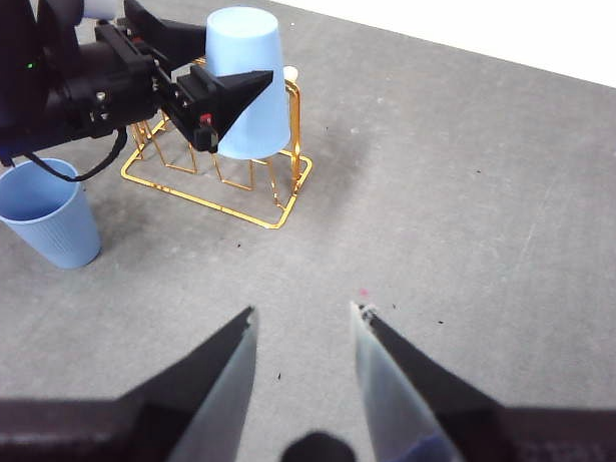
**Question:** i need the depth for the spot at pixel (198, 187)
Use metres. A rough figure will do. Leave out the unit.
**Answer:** 0.58

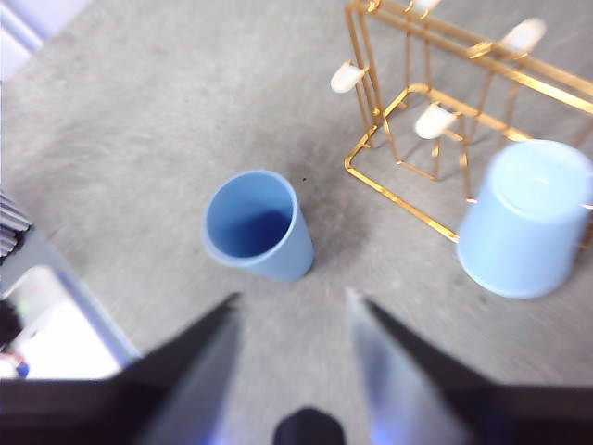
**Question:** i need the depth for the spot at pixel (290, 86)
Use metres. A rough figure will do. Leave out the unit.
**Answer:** 0.52

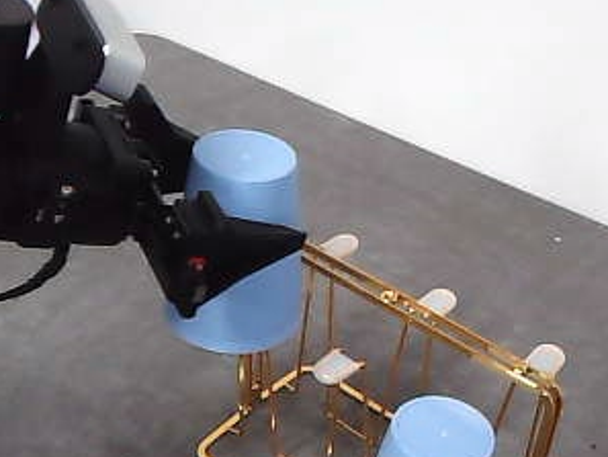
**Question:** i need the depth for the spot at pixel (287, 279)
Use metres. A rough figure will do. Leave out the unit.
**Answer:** 0.52

